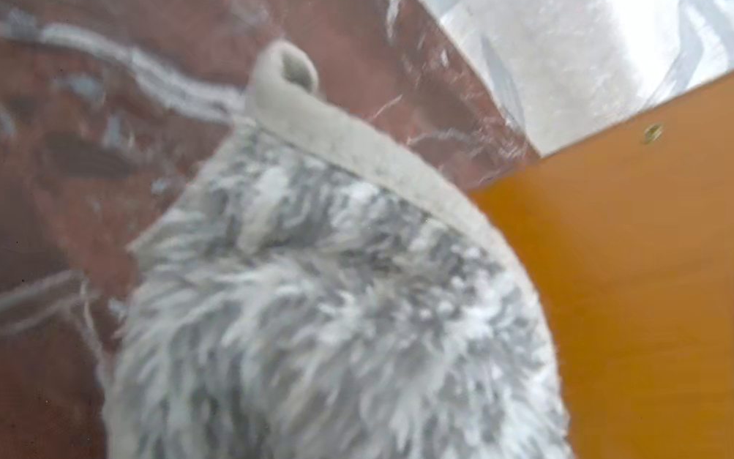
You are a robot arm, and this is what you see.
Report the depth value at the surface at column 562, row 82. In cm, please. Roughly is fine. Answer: About 43 cm.
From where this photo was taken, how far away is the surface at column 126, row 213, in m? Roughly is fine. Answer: About 0.20 m.
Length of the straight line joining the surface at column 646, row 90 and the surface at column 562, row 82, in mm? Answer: About 73 mm.
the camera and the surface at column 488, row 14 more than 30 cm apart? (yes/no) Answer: Yes.
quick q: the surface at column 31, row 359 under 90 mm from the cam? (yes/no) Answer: No.
